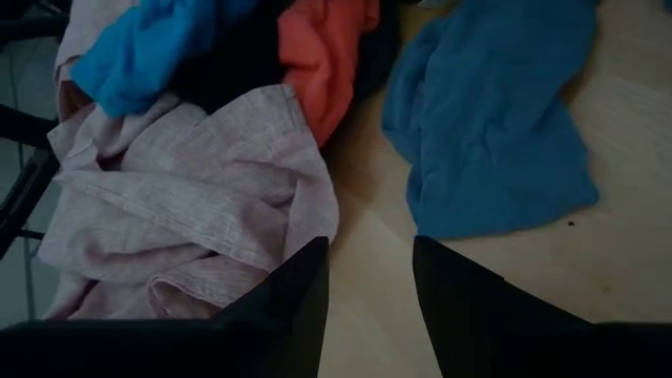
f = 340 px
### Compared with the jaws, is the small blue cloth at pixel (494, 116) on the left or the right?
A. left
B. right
B.

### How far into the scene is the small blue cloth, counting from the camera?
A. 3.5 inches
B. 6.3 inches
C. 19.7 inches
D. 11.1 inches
B.

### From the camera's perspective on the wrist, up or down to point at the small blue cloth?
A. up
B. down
A.

